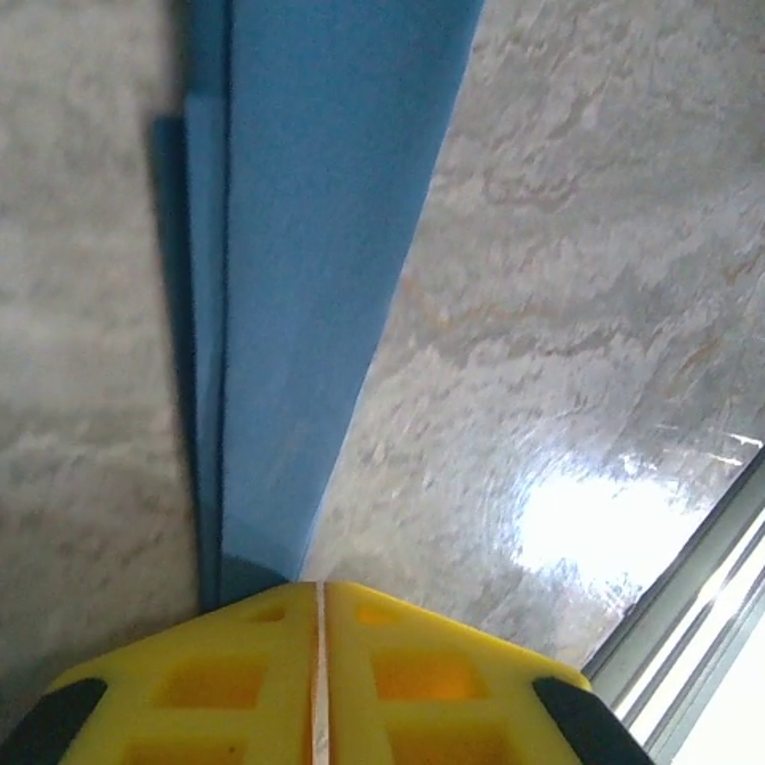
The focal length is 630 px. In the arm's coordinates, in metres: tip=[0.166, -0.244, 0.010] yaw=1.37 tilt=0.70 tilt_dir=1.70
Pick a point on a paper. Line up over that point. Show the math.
Paper: at (300, 239)
Going straight down, the gripper lands at: (308, 612)
Offset right in the picture ≈ -0.002 m
Offset up in the picture ≈ 0.055 m
Picture right, in the arm's axes = (cos(yaw), sin(yaw)) = (cos(1.37), sin(1.37)) = (0.199, 0.980)
Picture up, in the arm's axes = (-sin(yaw), cos(yaw)) = (-0.980, 0.199)
Move = offset right × picture right + offset up × picture up = -0.002 × (0.199, 0.980) + 0.055 × (-0.980, 0.199) = (-0.054, 0.009) m
New position = tip + move = (0.166, -0.244) + (-0.054, 0.009) = (0.112, -0.235) m
Length of the move = √((-0.054)² + 0.009²) = 0.055 m
Lined up before the move (within 0.02 m)? 0.055 ≥ 0.02, so no
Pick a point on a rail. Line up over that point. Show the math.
Rail: at (714, 574)
Going straight down, the gripper lands at: (308, 612)
Offset right in the picture ≈ 0.191 m
Offset up in the picture ≈ -0.066 m (measured in the arm's xy plane; from this camera angle, the point appears above the landing spot)
Picture right, in the arm's axes = (cos(yaw), sin(yaw)) = (cos(1.37), sin(1.37)) = (0.199, 0.980)
Picture up, in the arm's axes = (-sin(yaw), cos(yaw)) = (-0.980, 0.199)
Move = offset right × picture right + offset up × picture up = 0.191 × (0.199, 0.980) + (-0.066) × (-0.980, 0.199) = (0.103, 0.174) m
New position = tip + move = (0.166, -0.244) + (0.103, 0.174) = (0.269, -0.070) m
Length of the move = √(0.103² + 0.174²) = 0.202 m
Lined up before the move (within 0.02 m)? 0.202 ≥ 0.02, so no
